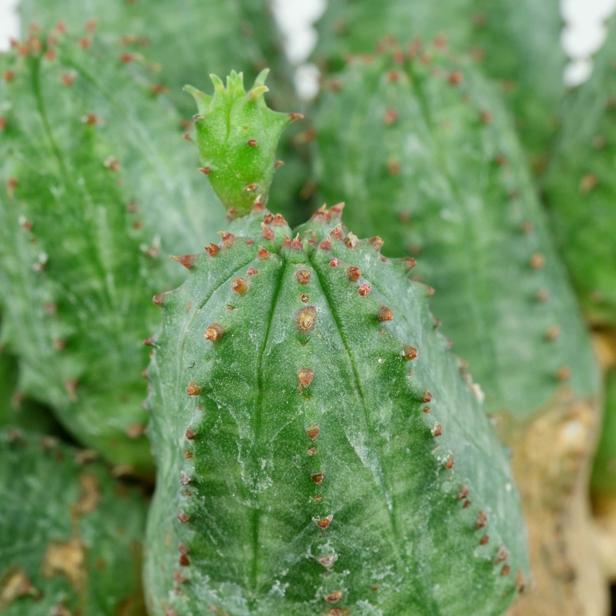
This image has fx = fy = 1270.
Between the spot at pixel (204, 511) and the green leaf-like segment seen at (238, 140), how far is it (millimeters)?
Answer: 31 millimeters
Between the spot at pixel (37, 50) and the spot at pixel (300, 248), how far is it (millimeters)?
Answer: 42 millimeters
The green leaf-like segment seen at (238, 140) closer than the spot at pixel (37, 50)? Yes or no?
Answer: Yes
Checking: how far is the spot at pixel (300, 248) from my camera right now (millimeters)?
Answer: 101 millimeters
